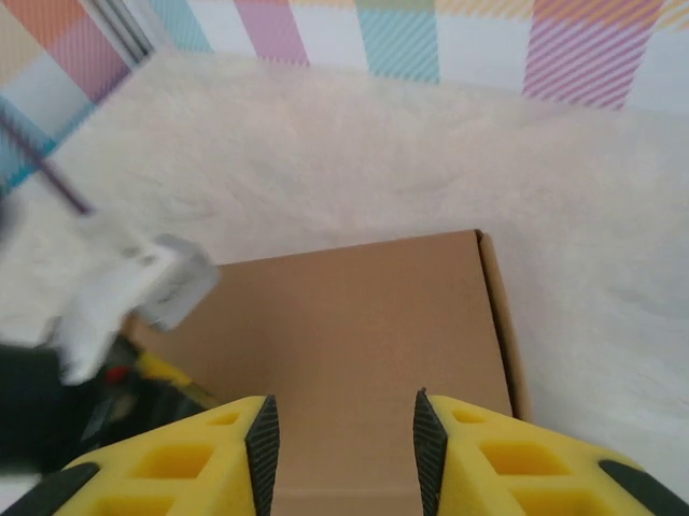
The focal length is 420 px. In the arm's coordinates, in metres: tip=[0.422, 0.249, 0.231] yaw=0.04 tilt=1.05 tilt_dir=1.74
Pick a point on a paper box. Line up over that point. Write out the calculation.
Paper box: at (345, 306)
Spot straight below the gripper: (423, 492)
Gap right in the picture ≈ -0.036 m
Gap up in the picture ≈ 0.110 m
Picture right, in the arm's axes = (cos(yaw), sin(yaw)) = (cos(0.04), sin(0.04)) = (0.999, 0.040)
Picture up, in the arm's axes = (-sin(yaw), cos(yaw)) = (-0.040, 0.999)
Move = gap right · picture right + gap up · picture up = -0.036 · (0.999, 0.040) + 0.110 · (-0.040, 0.999) = (-0.040, 0.108) m
Goal = tip + move = (0.422, 0.249) + (-0.040, 0.108) = (0.382, 0.357) m
Length of the move = √((-0.040)² + 0.108²) = 0.115 m
Lined up already (within 0.02 m)? 0.115 ≥ 0.02, so no
